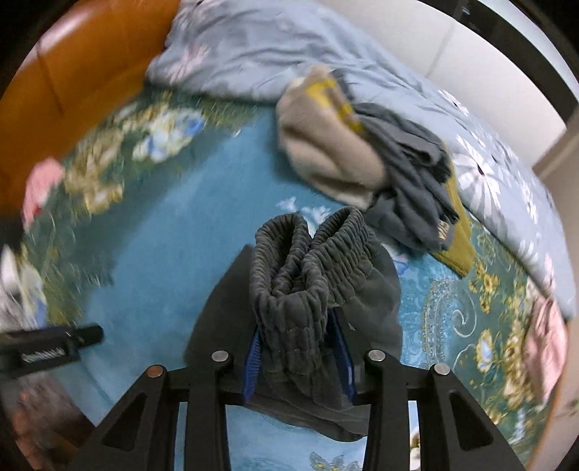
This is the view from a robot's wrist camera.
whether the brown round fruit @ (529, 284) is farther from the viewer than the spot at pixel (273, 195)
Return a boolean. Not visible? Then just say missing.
missing
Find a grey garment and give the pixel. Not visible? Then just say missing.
(413, 170)
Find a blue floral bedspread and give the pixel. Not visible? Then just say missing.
(163, 232)
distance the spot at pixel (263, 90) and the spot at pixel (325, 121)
Just about 288 mm.
